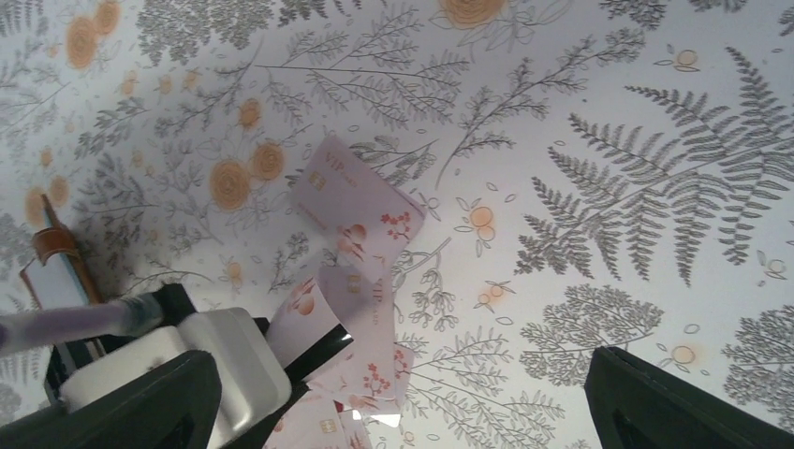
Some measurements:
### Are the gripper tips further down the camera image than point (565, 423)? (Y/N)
N.

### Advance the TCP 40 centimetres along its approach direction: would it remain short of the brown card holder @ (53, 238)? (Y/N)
N

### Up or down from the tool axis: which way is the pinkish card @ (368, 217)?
It's down.

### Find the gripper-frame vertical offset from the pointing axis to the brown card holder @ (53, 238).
It's 6.6 centimetres down in the gripper's frame.

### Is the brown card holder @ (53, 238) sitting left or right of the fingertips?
The answer is left.

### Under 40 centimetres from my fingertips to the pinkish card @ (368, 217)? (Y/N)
Y

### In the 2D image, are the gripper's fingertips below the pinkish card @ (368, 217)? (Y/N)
Y.

